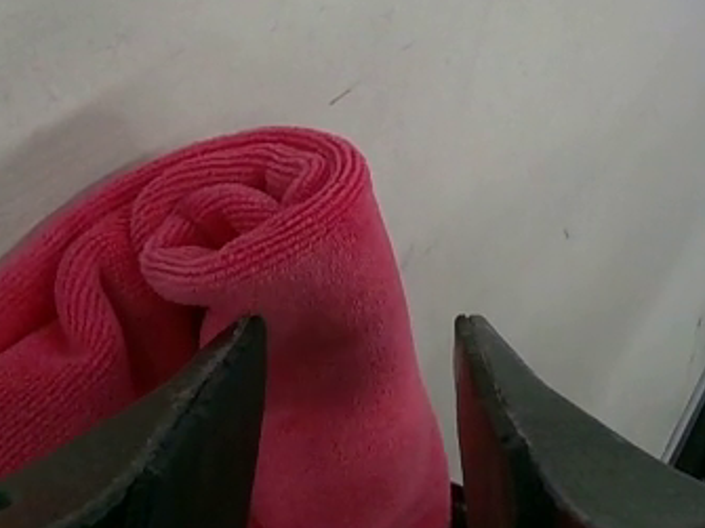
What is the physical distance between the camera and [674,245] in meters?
0.422

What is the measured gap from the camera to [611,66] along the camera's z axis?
352 mm

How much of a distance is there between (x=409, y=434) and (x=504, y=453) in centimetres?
9.6

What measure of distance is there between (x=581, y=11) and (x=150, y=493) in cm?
30.2

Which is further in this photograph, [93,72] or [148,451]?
[93,72]

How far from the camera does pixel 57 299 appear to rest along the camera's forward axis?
0.164 m

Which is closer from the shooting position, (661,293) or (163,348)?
(163,348)

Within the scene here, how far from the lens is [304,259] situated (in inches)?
6.01

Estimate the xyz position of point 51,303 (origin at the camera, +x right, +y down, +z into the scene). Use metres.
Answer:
(-0.060, 0.008, 0.169)

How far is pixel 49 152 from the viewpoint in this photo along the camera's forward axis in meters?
0.173

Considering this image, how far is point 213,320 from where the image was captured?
0.527ft

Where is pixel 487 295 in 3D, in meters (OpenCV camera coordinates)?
(0.049, 0.011, 0.297)

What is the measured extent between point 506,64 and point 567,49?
0.153ft

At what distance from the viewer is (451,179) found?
0.274 m

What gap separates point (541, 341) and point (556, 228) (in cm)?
4.6

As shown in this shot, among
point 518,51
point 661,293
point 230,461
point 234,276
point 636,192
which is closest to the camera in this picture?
point 230,461

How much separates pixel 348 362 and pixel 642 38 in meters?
0.279

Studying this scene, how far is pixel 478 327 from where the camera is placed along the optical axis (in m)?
0.137

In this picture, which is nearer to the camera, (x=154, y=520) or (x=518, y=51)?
(x=154, y=520)

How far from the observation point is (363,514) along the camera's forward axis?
18.5cm

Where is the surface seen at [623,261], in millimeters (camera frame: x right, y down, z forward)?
(128, -1, 379)

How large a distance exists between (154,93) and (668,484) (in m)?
0.148

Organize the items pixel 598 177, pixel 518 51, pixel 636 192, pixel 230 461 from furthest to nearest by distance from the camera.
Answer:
1. pixel 636 192
2. pixel 598 177
3. pixel 518 51
4. pixel 230 461
